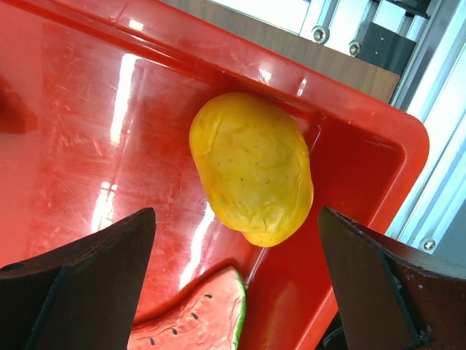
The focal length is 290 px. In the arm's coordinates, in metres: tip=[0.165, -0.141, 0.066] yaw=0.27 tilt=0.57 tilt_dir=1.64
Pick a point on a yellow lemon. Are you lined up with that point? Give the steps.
Yellow lemon: at (250, 151)
Where the gripper would land: (236, 213)
Error right in the image: about 0.008 m
Error up in the image: about 0.032 m
Image right, in the arm's axes = (cos(yaw), sin(yaw)) = (cos(0.27), sin(0.27)) = (0.964, 0.267)
Image up, in the arm's axes = (-sin(yaw), cos(yaw)) = (-0.267, 0.964)
Move = error right * image right + error up * image up = 0.008 * (0.964, 0.267) + 0.032 * (-0.267, 0.964) = (-0.001, 0.033) m
New position = tip + move = (0.165, -0.141) + (-0.001, 0.033) = (0.164, -0.108) m
Distance to move = sqrt((-0.001)^2 + 0.033^2) = 0.033 m
Lined up (within 0.02 m)? 0.033 >= 0.02, so no
